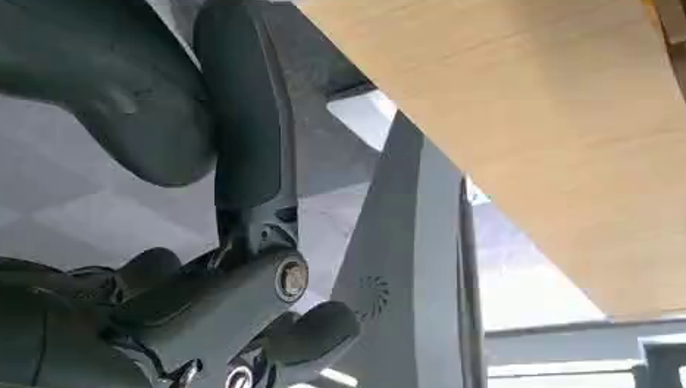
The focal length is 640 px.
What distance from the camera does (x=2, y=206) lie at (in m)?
2.329

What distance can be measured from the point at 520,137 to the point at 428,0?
10.8 centimetres

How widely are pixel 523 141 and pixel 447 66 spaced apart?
0.073m

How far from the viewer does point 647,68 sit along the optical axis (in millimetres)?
270

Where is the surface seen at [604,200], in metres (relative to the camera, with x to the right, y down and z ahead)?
(0.143, 0.003, 0.377)

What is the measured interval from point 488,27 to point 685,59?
120mm

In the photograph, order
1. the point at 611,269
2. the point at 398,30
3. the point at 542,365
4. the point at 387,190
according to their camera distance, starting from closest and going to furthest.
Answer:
the point at 398,30 → the point at 611,269 → the point at 387,190 → the point at 542,365

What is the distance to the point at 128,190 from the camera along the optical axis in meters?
2.153

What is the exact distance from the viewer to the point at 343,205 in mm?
2162

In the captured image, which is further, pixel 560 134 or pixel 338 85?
pixel 338 85

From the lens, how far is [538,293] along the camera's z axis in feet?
9.419

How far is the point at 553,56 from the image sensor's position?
26.3cm

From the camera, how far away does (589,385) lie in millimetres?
3643

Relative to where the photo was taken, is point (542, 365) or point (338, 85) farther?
point (542, 365)

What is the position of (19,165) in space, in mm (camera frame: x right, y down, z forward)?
(-1103, -95, 2036)

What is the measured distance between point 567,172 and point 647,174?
0.039m

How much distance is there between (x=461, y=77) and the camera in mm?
275

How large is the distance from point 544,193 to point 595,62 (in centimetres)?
11.4

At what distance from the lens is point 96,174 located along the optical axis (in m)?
2.062

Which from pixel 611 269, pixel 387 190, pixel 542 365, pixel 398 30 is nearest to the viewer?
pixel 398 30

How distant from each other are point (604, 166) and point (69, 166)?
197.5cm

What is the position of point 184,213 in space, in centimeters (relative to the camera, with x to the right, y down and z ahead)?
(-58.7, 7.3, 229.5)

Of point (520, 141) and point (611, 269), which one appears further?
point (611, 269)
